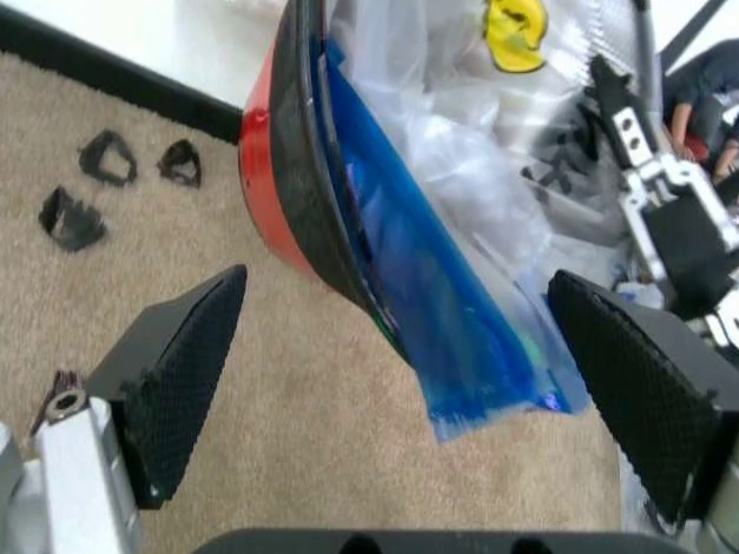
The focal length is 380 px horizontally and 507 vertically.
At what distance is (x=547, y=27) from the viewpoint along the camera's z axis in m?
0.245

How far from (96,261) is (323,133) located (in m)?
0.427

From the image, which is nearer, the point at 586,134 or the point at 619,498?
the point at 586,134

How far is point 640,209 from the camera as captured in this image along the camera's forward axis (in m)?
0.223

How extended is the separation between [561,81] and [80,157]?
545 mm

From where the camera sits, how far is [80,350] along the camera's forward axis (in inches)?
15.69

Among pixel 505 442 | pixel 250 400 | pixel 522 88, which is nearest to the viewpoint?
pixel 522 88

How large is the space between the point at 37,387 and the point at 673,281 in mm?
522

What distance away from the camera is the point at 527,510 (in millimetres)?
581

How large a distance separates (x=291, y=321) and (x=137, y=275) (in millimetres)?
194

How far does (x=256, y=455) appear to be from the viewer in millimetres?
437

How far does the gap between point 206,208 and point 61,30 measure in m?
0.233

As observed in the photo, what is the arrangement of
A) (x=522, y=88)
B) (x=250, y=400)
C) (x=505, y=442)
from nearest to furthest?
1. (x=522, y=88)
2. (x=250, y=400)
3. (x=505, y=442)

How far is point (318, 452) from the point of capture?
0.472 metres

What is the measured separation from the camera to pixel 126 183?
498mm

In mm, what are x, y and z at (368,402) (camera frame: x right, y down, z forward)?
(0, 131, 535)

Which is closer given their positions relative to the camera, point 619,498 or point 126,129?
point 126,129

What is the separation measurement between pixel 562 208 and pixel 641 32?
96mm

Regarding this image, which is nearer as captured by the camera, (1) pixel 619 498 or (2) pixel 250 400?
(2) pixel 250 400

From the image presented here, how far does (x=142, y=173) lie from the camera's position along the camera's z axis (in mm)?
514

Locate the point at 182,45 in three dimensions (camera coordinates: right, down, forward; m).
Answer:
(-0.250, -0.232, 0.509)

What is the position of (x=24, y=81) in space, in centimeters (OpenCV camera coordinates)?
(-43.9, -18.6, 48.2)

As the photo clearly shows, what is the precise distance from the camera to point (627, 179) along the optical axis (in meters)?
0.229
